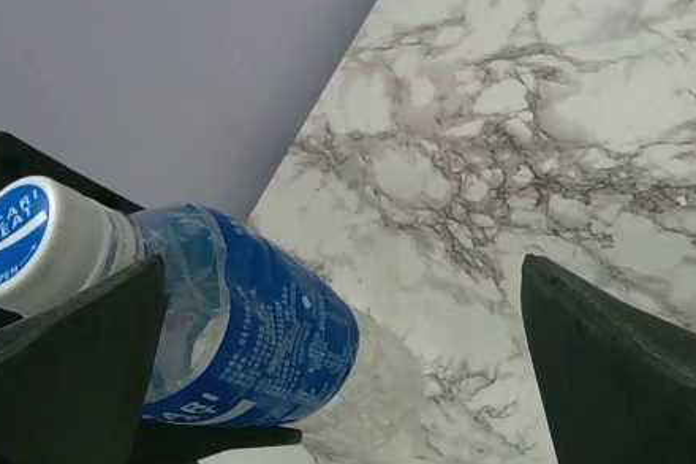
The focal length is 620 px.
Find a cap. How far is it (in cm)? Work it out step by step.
Location: (35, 247)
Endpoints: (10, 309), (64, 186)
Size in the image = √((64 - 10)² + (309 - 186)²) = 134 px
Real size ≈ 2.7 cm
Depth = focal length · real size / size in the image = 620 · 2.7 / 134 = 12.5 cm
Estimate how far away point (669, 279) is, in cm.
41.7
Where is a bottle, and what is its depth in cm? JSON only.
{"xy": [260, 347], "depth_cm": 16.8}
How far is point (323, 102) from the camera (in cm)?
77.1
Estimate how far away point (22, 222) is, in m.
0.130
